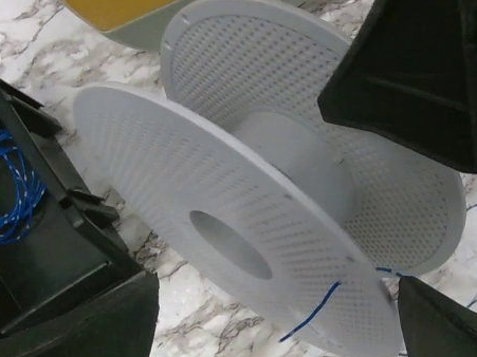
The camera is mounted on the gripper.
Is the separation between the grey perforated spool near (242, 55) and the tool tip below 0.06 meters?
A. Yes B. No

B

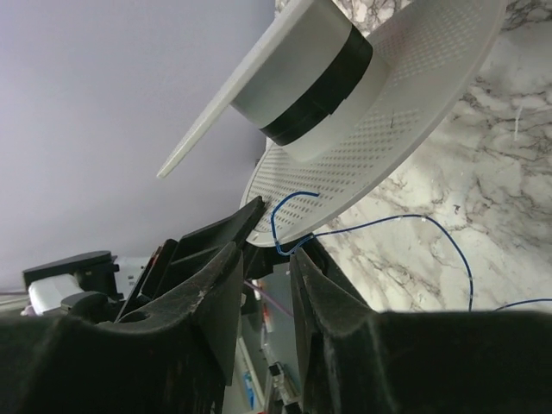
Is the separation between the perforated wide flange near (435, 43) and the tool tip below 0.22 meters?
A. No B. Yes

B

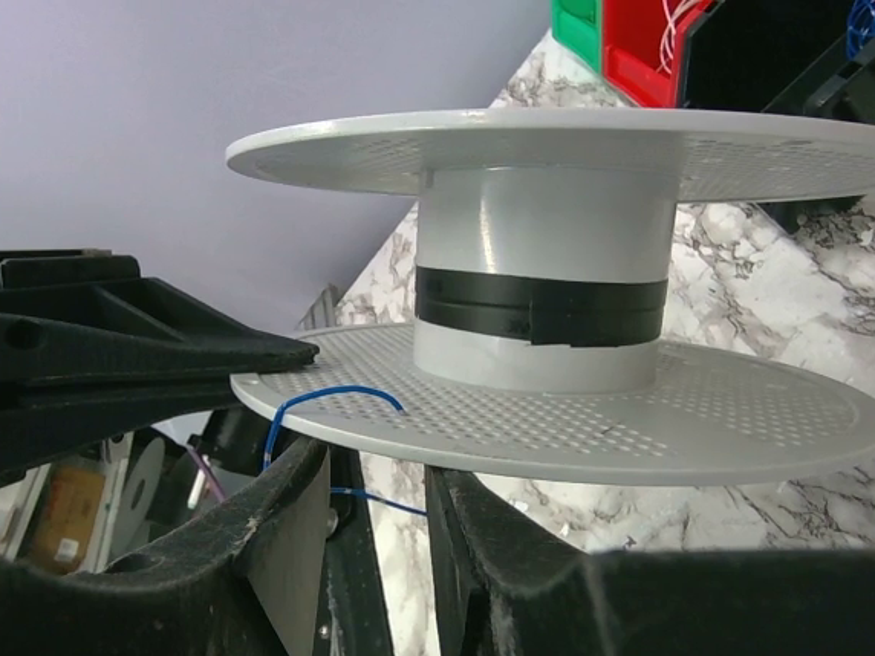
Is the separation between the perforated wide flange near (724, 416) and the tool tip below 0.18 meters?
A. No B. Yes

B

